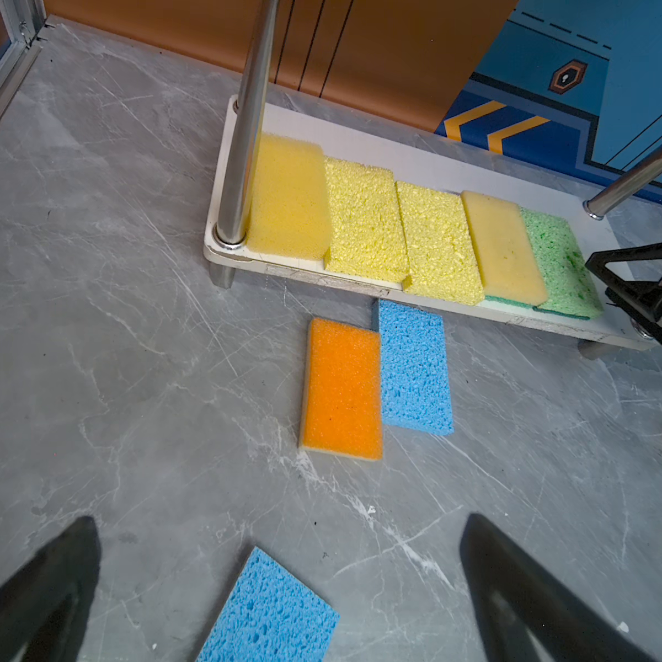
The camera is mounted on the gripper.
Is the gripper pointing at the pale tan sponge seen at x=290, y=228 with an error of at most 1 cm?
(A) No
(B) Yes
A

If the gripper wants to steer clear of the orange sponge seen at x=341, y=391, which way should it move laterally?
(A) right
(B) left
B

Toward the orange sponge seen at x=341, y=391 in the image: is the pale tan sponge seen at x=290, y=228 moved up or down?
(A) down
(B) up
A

